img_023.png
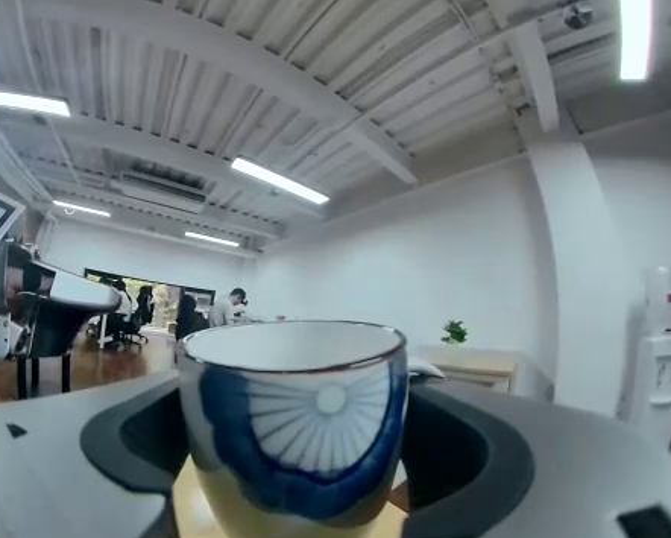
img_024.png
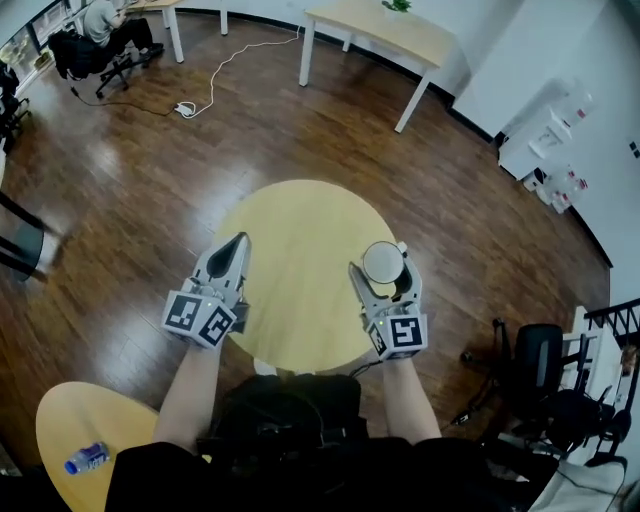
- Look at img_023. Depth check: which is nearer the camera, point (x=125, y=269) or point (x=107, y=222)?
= point (x=107, y=222)
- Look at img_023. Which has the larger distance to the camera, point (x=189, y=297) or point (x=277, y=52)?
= point (x=189, y=297)
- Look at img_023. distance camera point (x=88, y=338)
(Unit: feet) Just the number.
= 8.2
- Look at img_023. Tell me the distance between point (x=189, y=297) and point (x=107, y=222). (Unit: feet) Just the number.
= 10.7
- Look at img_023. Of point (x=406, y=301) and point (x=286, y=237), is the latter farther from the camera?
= yep
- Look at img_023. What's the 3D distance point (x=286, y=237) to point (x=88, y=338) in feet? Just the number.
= 14.1
